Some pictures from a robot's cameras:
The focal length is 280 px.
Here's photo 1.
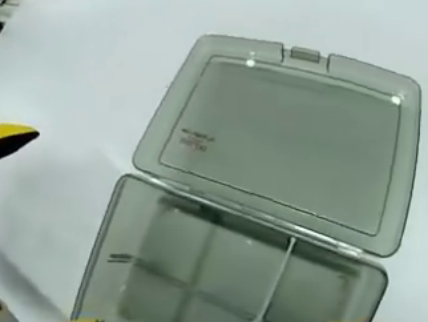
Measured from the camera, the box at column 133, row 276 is 19 cm away.
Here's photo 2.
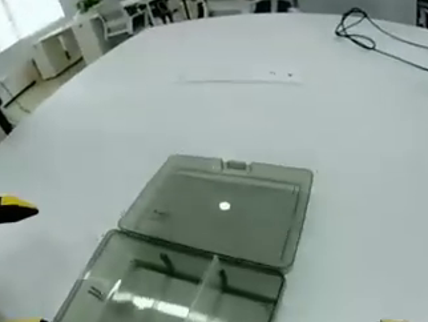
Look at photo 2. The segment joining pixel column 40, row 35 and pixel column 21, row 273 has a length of 520 cm.
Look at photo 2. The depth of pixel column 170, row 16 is 391 cm.
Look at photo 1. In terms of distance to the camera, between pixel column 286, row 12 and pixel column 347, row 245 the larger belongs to pixel column 286, row 12.
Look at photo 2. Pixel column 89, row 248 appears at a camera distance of 29 cm.
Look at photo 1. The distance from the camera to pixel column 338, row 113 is 16 cm.
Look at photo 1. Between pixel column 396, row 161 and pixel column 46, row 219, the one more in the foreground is pixel column 396, row 161.
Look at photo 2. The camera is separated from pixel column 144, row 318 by 22 cm.
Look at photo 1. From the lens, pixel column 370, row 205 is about 14 cm away.
